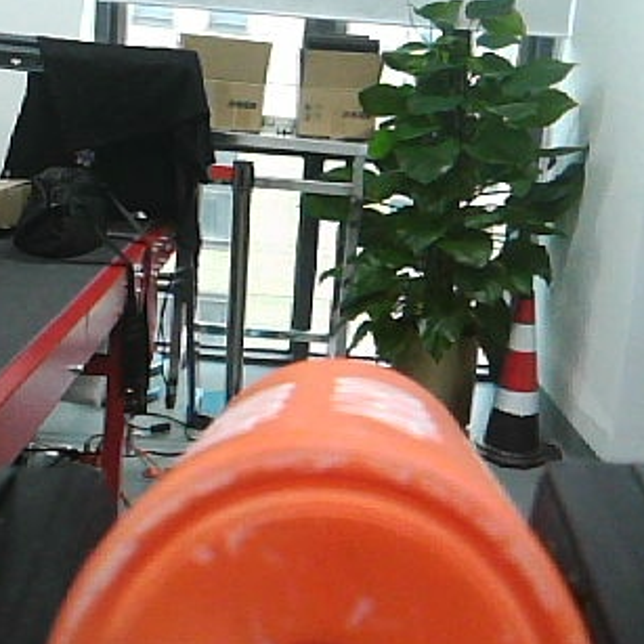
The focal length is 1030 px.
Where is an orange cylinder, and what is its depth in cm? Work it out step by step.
Location: (326, 603)
Endpoints: (80, 572), (559, 572)
Size in pixels = 559 - 80 = 479 px
True size ~ 3.8 cm
Depth = focal length * true size / size in pixels = 1030 * 3.8 / 479 = 8.2 cm
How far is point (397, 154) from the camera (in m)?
3.437
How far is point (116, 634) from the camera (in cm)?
8.0
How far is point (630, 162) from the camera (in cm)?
325.7
